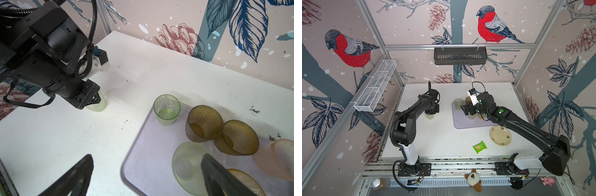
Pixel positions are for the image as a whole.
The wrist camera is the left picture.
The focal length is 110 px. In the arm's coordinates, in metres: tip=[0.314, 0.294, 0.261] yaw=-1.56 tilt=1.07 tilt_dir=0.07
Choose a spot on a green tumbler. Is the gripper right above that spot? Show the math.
Green tumbler: pixel (167, 110)
Going straight down, the gripper lands at: (156, 170)
Offset right in the picture ≈ 0.046 m
Offset up in the picture ≈ 0.163 m
Picture right, in the arm's axes = (cos(yaw), sin(yaw)) = (cos(-1.56), sin(-1.56)) = (0.011, -1.000)
Picture up, in the arm's axes = (-sin(yaw), cos(yaw)) = (1.000, 0.011)
Move = offset right × picture right + offset up × picture up = 0.046 × (0.011, -1.000) + 0.163 × (1.000, 0.011) = (0.164, -0.044) m
Target = tip + move = (0.314, 0.294) + (0.164, -0.044) = (0.478, 0.250) m
Length of the move = √(0.164² + (-0.044)²) = 0.170 m
Lined up (within 0.02 m)? 0.170 ≥ 0.02, so no
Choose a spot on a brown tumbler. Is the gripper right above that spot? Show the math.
Brown tumbler: pixel (203, 123)
Going straight down, the gripper lands at: (156, 170)
Offset right in the picture ≈ 0.143 m
Offset up in the picture ≈ 0.105 m
Picture right, in the arm's axes = (cos(yaw), sin(yaw)) = (cos(-1.56), sin(-1.56)) = (0.011, -1.000)
Picture up, in the arm's axes = (-sin(yaw), cos(yaw)) = (1.000, 0.011)
Move = offset right × picture right + offset up × picture up = 0.143 × (0.011, -1.000) + 0.105 × (1.000, 0.011) = (0.107, -0.142) m
Target = tip + move = (0.314, 0.294) + (0.107, -0.142) = (0.421, 0.152) m
Length of the move = √(0.107² + (-0.142)²) = 0.178 m
Lined up (within 0.02 m)? 0.178 ≥ 0.02, so no
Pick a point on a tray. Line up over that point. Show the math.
Tray: pixel (144, 152)
Going straight down, the gripper lands at: (156, 170)
Offset right in the picture ≈ -0.033 m
Offset up in the picture ≈ 0.042 m
Picture right, in the arm's axes = (cos(yaw), sin(yaw)) = (cos(-1.56), sin(-1.56)) = (0.011, -1.000)
Picture up, in the arm's axes = (-sin(yaw), cos(yaw)) = (1.000, 0.011)
Move = offset right × picture right + offset up × picture up = -0.033 × (0.011, -1.000) + 0.042 × (1.000, 0.011) = (0.042, 0.033) m
Target = tip + move = (0.314, 0.294) + (0.042, 0.033) = (0.356, 0.327) m
Length of the move = √(0.042² + 0.033²) = 0.053 m
Lined up before the move (within 0.02 m)? 0.053 ≥ 0.02, so no
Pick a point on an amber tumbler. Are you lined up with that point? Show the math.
Amber tumbler: pixel (245, 179)
Going straight down, the gripper lands at: (156, 170)
Offset right in the picture ≈ 0.169 m
Offset up in the picture ≈ -0.019 m
Picture right, in the arm's axes = (cos(yaw), sin(yaw)) = (cos(-1.56), sin(-1.56)) = (0.011, -1.000)
Picture up, in the arm's axes = (-sin(yaw), cos(yaw)) = (1.000, 0.011)
Move = offset right × picture right + offset up × picture up = 0.169 × (0.011, -1.000) + (-0.019) × (1.000, 0.011) = (-0.017, -0.169) m
Target = tip + move = (0.314, 0.294) + (-0.017, -0.169) = (0.297, 0.125) m
Length of the move = √((-0.017)² + (-0.169)²) = 0.170 m
Lined up (within 0.02 m)? 0.170 ≥ 0.02, so no
